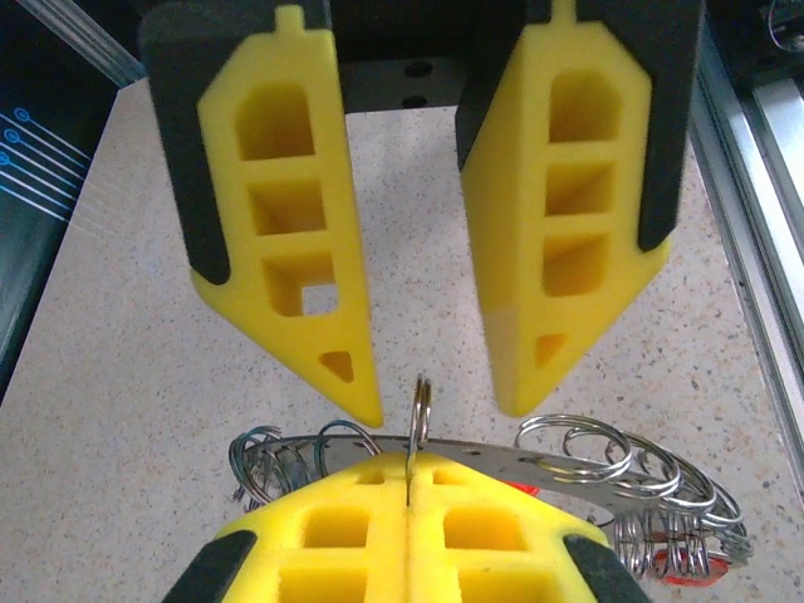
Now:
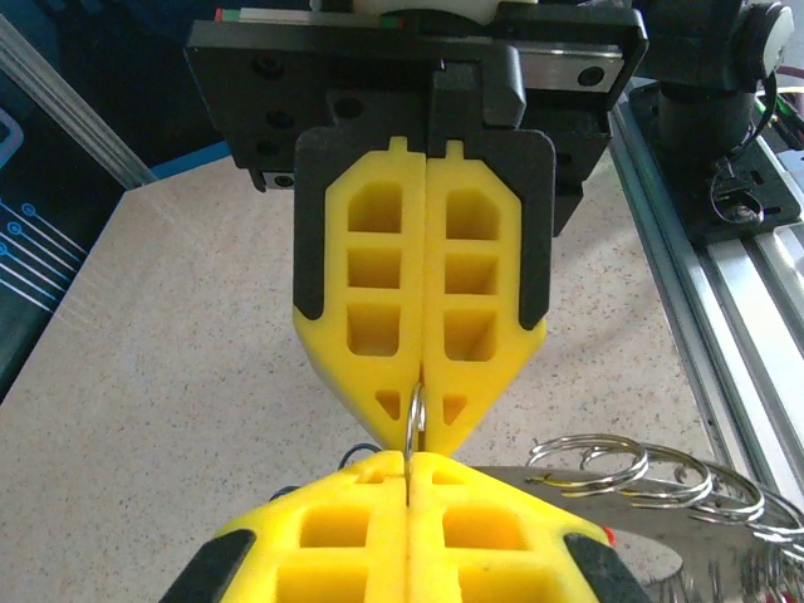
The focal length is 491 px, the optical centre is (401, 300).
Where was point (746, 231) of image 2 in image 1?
[800, 68]
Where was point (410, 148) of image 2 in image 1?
moved
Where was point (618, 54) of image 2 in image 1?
out of view
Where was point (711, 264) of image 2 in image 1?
[756, 110]
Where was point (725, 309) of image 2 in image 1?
[768, 161]
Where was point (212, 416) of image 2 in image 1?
hidden
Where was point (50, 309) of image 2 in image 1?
[65, 218]
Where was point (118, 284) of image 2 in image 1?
[126, 187]
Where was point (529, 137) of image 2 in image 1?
moved
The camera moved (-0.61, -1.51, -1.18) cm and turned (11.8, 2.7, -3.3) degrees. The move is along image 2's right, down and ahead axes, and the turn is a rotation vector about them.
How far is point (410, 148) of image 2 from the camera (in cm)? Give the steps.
In image 1: it moved, so can't triangulate
Depth ≈ 9.8 cm
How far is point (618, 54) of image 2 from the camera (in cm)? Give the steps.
In image 1: out of view, so can't triangulate
Depth ≈ 11.0 cm
